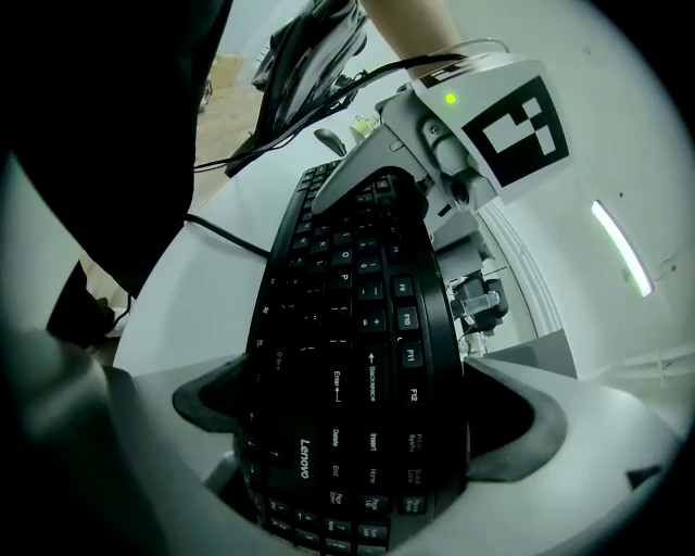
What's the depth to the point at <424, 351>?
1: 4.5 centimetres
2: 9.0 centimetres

2

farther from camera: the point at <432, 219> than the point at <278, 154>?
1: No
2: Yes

1

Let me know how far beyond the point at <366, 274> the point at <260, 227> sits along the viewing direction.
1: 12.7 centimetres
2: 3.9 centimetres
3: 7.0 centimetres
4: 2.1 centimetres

2

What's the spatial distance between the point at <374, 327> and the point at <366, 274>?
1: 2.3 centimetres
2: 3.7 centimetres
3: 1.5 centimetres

2

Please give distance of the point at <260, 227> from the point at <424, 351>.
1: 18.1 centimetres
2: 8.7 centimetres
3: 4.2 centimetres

1

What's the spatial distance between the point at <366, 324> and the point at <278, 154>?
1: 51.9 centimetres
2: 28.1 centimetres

2

